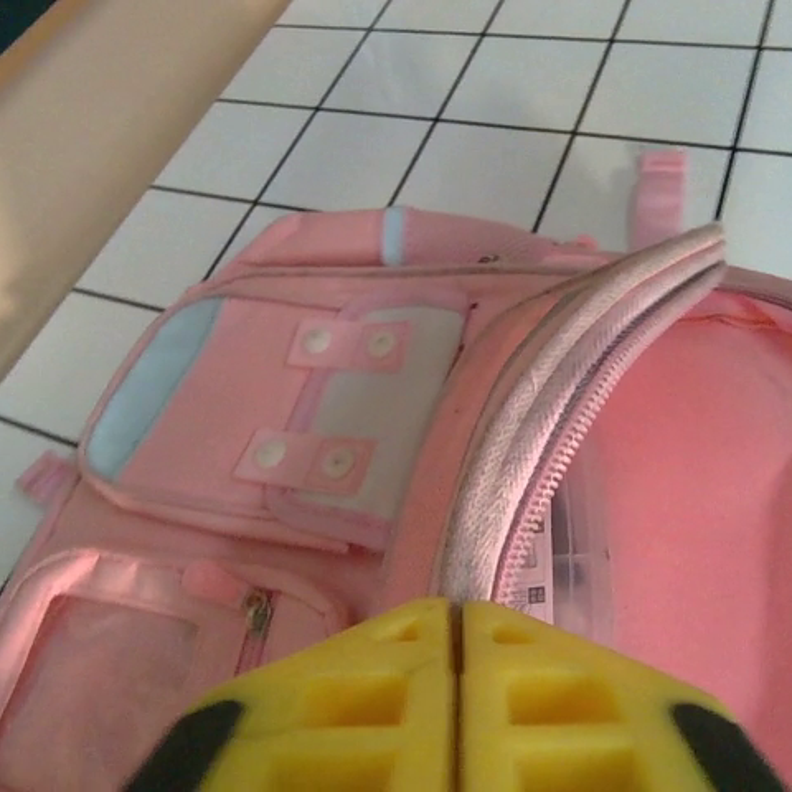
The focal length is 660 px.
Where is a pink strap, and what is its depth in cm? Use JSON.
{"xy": [655, 221], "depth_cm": 38.2}
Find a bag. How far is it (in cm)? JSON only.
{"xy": [700, 462], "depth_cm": 22.3}
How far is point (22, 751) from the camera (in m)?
0.269
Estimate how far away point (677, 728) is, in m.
0.060
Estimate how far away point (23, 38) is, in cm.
41.0
